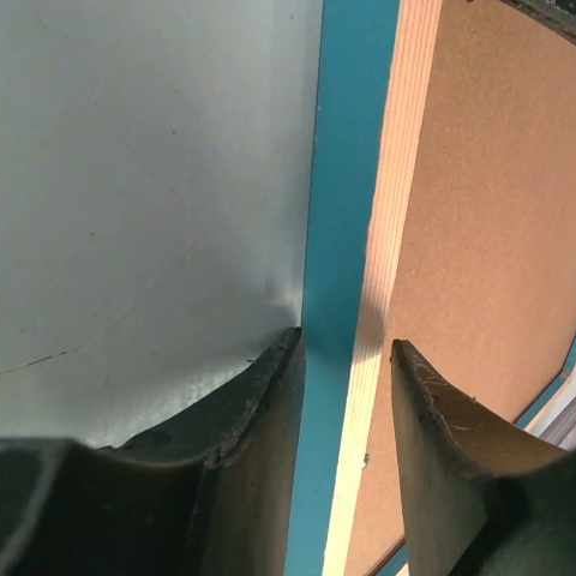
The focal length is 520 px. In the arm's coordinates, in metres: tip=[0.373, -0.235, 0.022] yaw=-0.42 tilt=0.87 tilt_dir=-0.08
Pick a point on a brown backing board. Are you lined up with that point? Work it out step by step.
Brown backing board: at (539, 129)
Spot straight below the gripper: (343, 351)
Gap right in the image ~ 0.137 m
Gap up in the image ~ 0.028 m
Image right, in the arm's axes = (cos(yaw), sin(yaw)) = (cos(-0.42), sin(-0.42)) = (0.913, -0.408)
Image up, in the arm's axes = (-sin(yaw), cos(yaw)) = (0.408, 0.913)
Move = gap right * image right + gap up * image up = 0.137 * (0.913, -0.408) + 0.028 * (0.408, 0.913) = (0.137, -0.030) m
Target = tip + move = (0.373, -0.235) + (0.137, -0.030) = (0.510, -0.265) m
Length of the move = sqrt(0.137**2 + (-0.030)**2) = 0.140 m
Lined up (within 0.02 m)? 0.140 >= 0.02, so no
